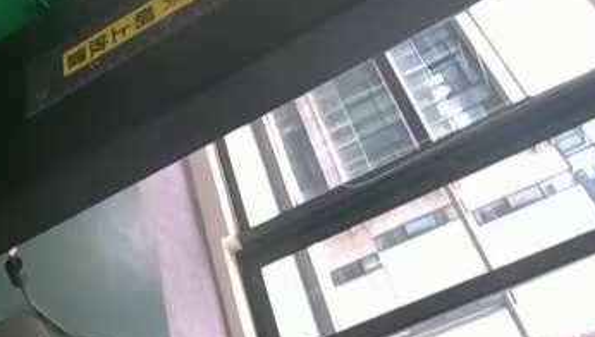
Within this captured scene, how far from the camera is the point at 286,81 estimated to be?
275mm

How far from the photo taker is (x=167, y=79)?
0.919 ft

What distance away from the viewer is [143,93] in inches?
11.08

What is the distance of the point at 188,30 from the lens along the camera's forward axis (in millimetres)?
289

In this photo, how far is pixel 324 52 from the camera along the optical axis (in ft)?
0.887
